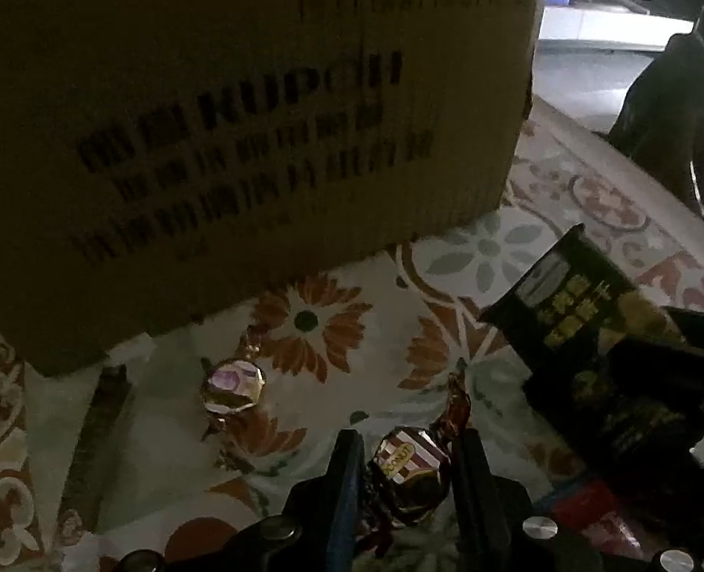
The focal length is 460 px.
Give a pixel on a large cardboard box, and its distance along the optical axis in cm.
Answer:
[235, 143], 13.5 cm

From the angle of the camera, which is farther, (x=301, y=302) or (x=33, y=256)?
(x=301, y=302)

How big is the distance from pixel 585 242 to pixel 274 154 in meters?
0.11

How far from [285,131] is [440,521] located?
13.4 centimetres

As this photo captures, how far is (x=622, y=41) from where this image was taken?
7.035 ft

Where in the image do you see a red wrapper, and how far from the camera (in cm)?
(591, 510), 11.4 cm

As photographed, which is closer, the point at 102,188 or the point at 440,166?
the point at 102,188

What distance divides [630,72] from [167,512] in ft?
10.08

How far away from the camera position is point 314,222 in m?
0.17

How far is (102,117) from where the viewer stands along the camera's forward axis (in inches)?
4.28

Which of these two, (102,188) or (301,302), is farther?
(301,302)

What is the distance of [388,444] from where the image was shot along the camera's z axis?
0.11 meters

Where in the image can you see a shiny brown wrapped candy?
[409,477]

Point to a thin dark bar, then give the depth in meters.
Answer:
(97, 455), 0.134 meters

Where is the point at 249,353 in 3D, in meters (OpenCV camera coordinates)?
(-0.040, 0.025, 0.174)

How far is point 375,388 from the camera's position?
0.535ft

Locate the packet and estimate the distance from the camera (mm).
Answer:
[584, 306], 138 mm

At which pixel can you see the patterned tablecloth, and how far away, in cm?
[309,321], 18.5 cm

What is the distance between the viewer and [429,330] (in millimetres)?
178

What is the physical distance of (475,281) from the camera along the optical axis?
0.637ft

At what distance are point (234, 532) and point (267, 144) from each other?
4.93 inches

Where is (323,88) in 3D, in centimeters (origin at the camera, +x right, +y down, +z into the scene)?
(-1.0, -6.1, 13.3)

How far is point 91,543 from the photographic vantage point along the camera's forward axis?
11.6cm
